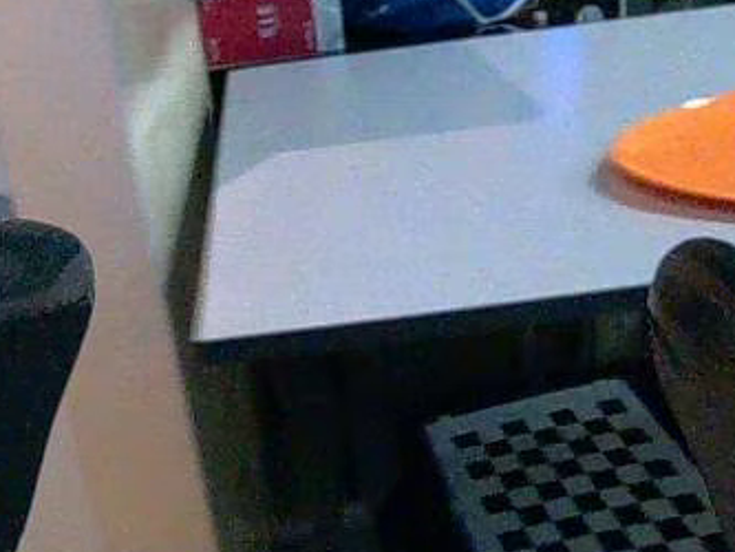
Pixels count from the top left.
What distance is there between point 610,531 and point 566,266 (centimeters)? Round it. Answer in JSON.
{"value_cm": 59}
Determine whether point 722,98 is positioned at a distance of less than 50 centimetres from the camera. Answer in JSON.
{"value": false}
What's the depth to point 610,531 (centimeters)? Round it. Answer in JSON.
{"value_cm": 102}
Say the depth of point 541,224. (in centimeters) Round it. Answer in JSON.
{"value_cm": 57}
